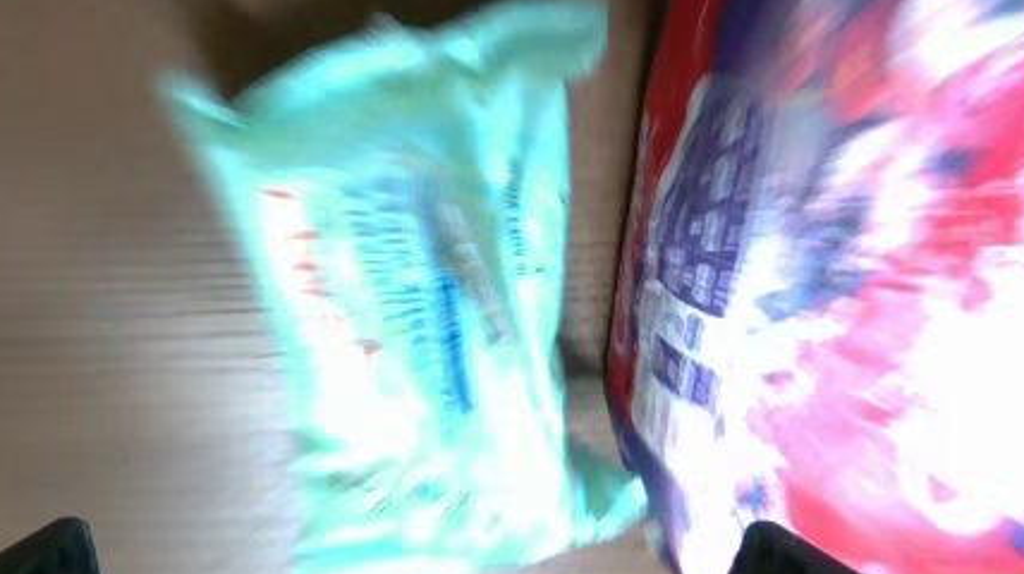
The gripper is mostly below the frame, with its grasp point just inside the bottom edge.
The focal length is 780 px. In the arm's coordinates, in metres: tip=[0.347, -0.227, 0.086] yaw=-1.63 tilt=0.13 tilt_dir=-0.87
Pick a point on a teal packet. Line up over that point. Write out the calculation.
Teal packet: at (415, 314)
Spot straight below the gripper: (373, 353)
Error right in the image ≈ 0.008 m
Error up in the image ≈ 0.010 m
Image right, in the arm's axes = (cos(yaw), sin(yaw)) = (cos(-1.63), sin(-1.63)) = (-0.059, -0.998)
Image up, in the arm's axes = (-sin(yaw), cos(yaw)) = (0.998, -0.059)
Move = error right * image right + error up * image up = 0.008 * (-0.059, -0.998) + 0.010 * (0.998, -0.059) = (0.010, -0.009) m
Goal = tip + move = (0.347, -0.227) + (0.010, -0.009) = (0.357, -0.236) m
Length of the move = sqrt(0.010^2 + (-0.009)^2) = 0.013 m
Lined up already (within 0.02 m)? 0.013 < 0.02, so yes
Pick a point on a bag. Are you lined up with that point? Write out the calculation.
Bag: at (905, 266)
Spot straight below the gripper: (373, 353)
Error right in the image ≈ 0.084 m
Error up in the image ≈ 0.026 m
Image right, in the arm's axes = (cos(yaw), sin(yaw)) = (cos(-1.63), sin(-1.63)) = (-0.059, -0.998)
Image up, in the arm's axes = (-sin(yaw), cos(yaw)) = (0.998, -0.059)
Move = error right * image right + error up * image up = 0.084 * (-0.059, -0.998) + 0.026 * (0.998, -0.059) = (0.021, -0.085) m
Goal = tip + move = (0.347, -0.227) + (0.021, -0.085) = (0.368, -0.312) m
Length of the move = sqrt(0.021^2 + (-0.085)^2) = 0.088 m
Lined up (within 0.02 m)? 0.088 >= 0.02, so no
